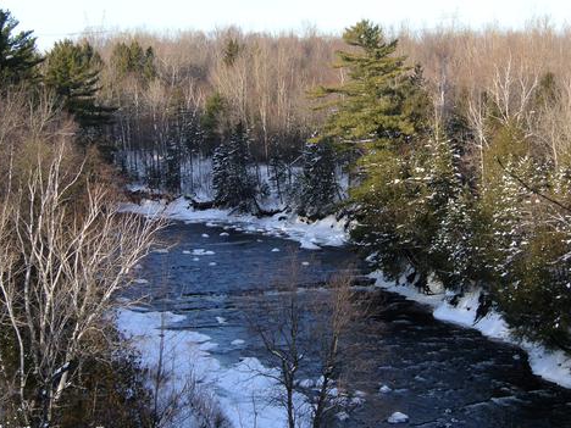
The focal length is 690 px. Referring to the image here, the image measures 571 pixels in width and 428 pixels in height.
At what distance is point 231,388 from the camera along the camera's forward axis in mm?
19893

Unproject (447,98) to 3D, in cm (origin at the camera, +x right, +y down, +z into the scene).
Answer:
(1299, -930, 5550)

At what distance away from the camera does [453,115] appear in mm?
47114

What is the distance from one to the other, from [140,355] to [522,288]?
12638 millimetres

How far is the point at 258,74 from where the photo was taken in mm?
69250

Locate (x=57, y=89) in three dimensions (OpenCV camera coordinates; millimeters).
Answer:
(-15433, -8443, 48245)

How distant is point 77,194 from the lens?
82.5 feet

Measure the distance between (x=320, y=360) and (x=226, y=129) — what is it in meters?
42.9

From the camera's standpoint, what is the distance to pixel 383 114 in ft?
121

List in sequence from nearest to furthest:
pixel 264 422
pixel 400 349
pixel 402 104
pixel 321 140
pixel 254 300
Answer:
pixel 264 422
pixel 400 349
pixel 254 300
pixel 402 104
pixel 321 140

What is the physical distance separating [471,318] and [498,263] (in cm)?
320

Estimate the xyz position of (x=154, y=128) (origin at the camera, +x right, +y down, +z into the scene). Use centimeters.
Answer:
(-1295, -844, 6976)

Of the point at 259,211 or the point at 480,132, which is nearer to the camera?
the point at 480,132

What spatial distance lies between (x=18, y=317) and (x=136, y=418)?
10.2 feet

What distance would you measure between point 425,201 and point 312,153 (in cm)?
2052

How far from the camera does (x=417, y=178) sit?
105 ft

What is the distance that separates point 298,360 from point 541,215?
10.2 metres

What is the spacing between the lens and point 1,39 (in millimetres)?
36093

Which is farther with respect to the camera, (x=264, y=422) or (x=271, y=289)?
(x=271, y=289)

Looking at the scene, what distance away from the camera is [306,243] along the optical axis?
4314 centimetres

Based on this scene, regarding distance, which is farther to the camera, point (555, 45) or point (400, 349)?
point (555, 45)

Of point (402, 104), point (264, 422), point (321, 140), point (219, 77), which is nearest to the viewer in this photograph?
point (264, 422)

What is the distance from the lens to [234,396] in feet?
63.4
